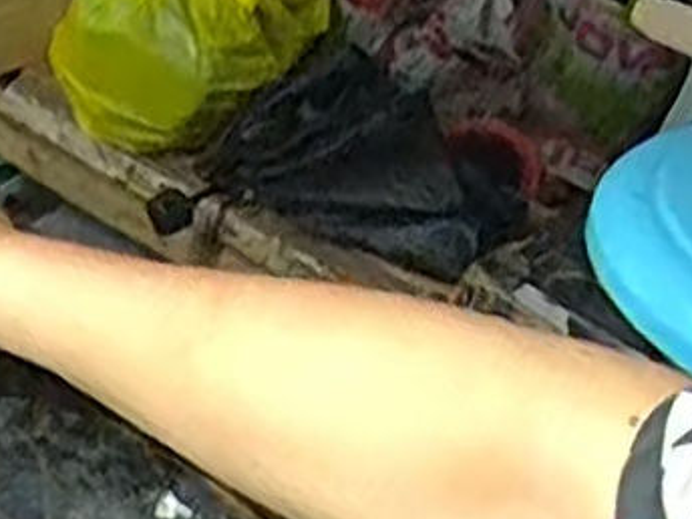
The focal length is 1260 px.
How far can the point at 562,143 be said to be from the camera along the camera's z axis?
2.043m

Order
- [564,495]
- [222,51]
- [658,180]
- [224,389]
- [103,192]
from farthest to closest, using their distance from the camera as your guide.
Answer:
1. [103,192]
2. [222,51]
3. [658,180]
4. [224,389]
5. [564,495]

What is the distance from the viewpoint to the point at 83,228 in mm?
1445

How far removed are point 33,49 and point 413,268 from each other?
0.514 m

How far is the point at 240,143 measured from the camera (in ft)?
3.638

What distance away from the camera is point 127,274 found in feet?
1.354

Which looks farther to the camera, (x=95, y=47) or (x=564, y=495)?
(x=95, y=47)

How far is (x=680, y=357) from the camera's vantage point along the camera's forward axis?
69.9 centimetres

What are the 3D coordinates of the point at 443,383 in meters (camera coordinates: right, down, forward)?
(0.026, 0.033, 0.339)

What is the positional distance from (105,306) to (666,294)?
1.331 feet

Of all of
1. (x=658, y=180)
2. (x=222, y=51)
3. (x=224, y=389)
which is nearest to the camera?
(x=224, y=389)

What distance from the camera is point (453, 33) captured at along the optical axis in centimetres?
226.0

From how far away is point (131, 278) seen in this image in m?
0.410

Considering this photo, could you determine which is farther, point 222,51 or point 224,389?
point 222,51

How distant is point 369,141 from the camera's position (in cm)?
106.7

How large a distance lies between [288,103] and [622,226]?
1.363 ft

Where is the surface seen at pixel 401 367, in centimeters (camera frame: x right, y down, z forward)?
(1.5, 3.0, 34.7)

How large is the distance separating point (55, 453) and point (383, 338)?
0.187 meters

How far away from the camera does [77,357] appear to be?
413 mm

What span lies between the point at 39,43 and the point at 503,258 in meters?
0.708

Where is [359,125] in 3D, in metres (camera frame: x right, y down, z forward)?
(0.010, -0.113, 1.070)

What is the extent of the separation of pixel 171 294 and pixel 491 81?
1.881 m

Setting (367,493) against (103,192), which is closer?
(367,493)
